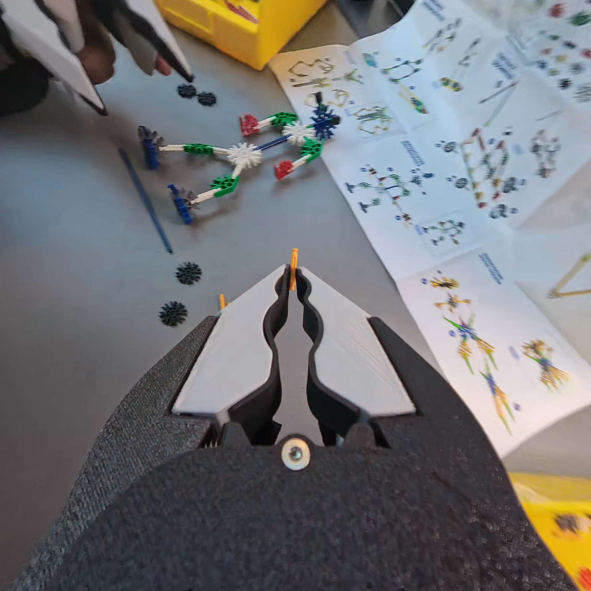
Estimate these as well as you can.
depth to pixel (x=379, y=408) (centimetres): 6.5
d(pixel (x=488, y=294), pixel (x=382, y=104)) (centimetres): 30.0
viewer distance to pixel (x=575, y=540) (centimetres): 21.2
